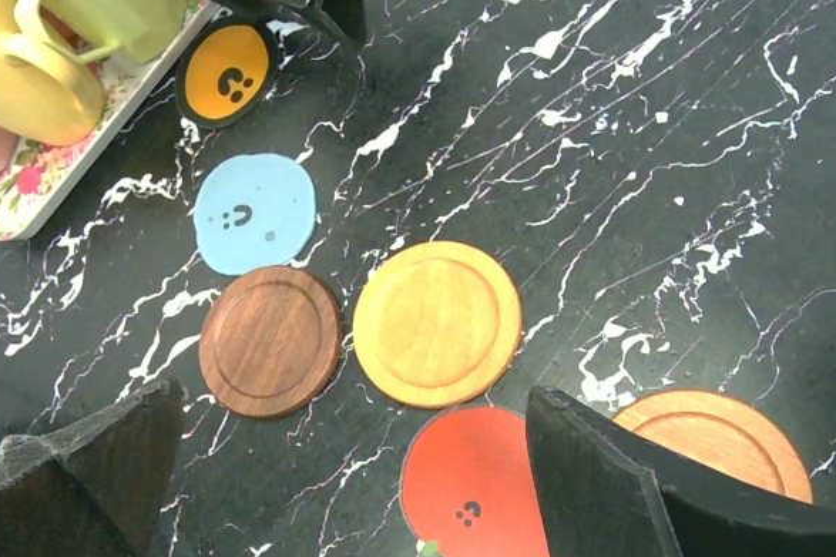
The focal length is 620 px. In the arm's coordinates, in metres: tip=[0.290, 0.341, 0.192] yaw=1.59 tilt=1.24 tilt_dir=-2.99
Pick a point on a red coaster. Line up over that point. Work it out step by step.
Red coaster: pixel (470, 505)
Spot straight below the gripper: (479, 471)
Offset right in the image ≈ -0.005 m
Offset up in the image ≈ -0.015 m
Image right, in the arm's axes = (cos(yaw), sin(yaw)) = (cos(1.59), sin(1.59)) = (-0.019, 1.000)
Image up, in the arm's axes = (-sin(yaw), cos(yaw)) = (-1.000, -0.019)
Move = offset right × image right + offset up × image up = -0.005 × (-0.019, 1.000) + (-0.015) × (-1.000, -0.019) = (0.015, -0.005) m
Target = tip + move = (0.290, 0.341) + (0.015, -0.005) = (0.305, 0.336) m
Distance to move = √(0.015² + (-0.005)²) = 0.016 m
Lined up already (within 0.02 m)? 0.016 < 0.02, so yes
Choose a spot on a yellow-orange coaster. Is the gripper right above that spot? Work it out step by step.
Yellow-orange coaster: pixel (436, 329)
Spot straight below the gripper: (479, 471)
Offset right in the image ≈ -0.017 m
Offset up in the image ≈ 0.072 m
Image right, in the arm's axes = (cos(yaw), sin(yaw)) = (cos(1.59), sin(1.59)) = (-0.019, 1.000)
Image up, in the arm's axes = (-sin(yaw), cos(yaw)) = (-1.000, -0.019)
Move = offset right × image right + offset up × image up = -0.017 × (-0.019, 1.000) + 0.072 × (-1.000, -0.019) = (-0.072, -0.018) m
Target = tip + move = (0.290, 0.341) + (-0.072, -0.018) = (0.218, 0.323) m
Distance to move = √((-0.072)² + (-0.018)²) = 0.074 m
Lined up (within 0.02 m)? 0.074 ≥ 0.02, so no
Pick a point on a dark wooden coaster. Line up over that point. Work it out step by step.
Dark wooden coaster: pixel (272, 325)
Spot straight below the gripper: (479, 471)
Offset right in the image ≈ -0.112 m
Offset up in the image ≈ 0.086 m
Image right, in the arm's axes = (cos(yaw), sin(yaw)) = (cos(1.59), sin(1.59)) = (-0.019, 1.000)
Image up, in the arm's axes = (-sin(yaw), cos(yaw)) = (-1.000, -0.019)
Move = offset right × image right + offset up × image up = -0.112 × (-0.019, 1.000) + 0.086 × (-1.000, -0.019) = (-0.084, -0.114) m
Target = tip + move = (0.290, 0.341) + (-0.084, -0.114) = (0.206, 0.227) m
Distance to move = √((-0.084)² + (-0.114)²) = 0.142 m
Lined up already (within 0.02 m)? 0.142 ≥ 0.02, so no
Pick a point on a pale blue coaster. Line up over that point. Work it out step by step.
Pale blue coaster: pixel (257, 198)
Spot straight below the gripper: (479, 471)
Offset right in the image ≈ -0.129 m
Offset up in the image ≈ 0.173 m
Image right, in the arm's axes = (cos(yaw), sin(yaw)) = (cos(1.59), sin(1.59)) = (-0.019, 1.000)
Image up, in the arm's axes = (-sin(yaw), cos(yaw)) = (-1.000, -0.019)
Move = offset right × image right + offset up × image up = -0.129 × (-0.019, 1.000) + 0.173 × (-1.000, -0.019) = (-0.171, -0.132) m
Target = tip + move = (0.290, 0.341) + (-0.171, -0.132) = (0.119, 0.209) m
Distance to move = √((-0.171)² + (-0.132)²) = 0.216 m
Lined up already (within 0.02 m)? 0.216 ≥ 0.02, so no
